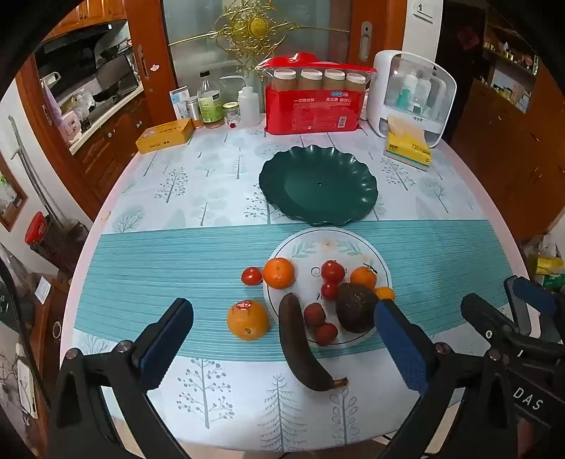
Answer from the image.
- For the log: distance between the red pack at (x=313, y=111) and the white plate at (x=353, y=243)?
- ~381 millimeters
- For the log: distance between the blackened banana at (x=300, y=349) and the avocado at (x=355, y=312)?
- ~80 millimeters
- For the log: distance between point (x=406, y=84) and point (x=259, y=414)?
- ~877 millimeters
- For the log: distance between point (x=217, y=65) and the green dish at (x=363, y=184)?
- ~626 millimeters
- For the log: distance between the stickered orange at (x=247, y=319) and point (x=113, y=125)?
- ~1768 millimeters
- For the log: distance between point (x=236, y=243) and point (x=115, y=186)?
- ~452 millimeters
